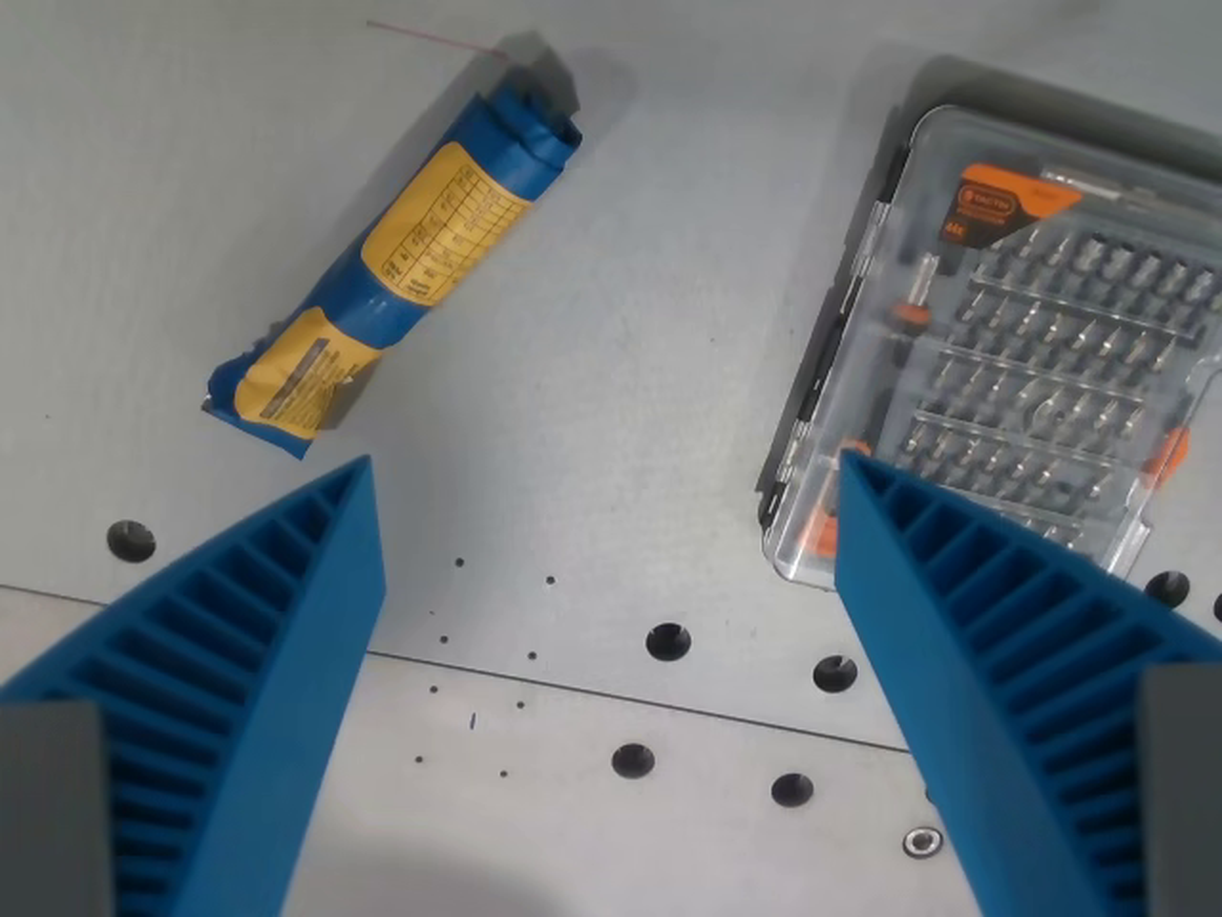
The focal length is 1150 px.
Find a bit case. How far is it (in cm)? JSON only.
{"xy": [1022, 344], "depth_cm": 40.1}
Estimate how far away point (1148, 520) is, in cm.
44.5
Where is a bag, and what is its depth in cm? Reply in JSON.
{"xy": [398, 274], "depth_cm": 36.5}
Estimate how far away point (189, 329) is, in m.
0.409
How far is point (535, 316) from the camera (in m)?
0.410
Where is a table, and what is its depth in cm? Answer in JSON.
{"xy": [631, 344], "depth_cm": 41.5}
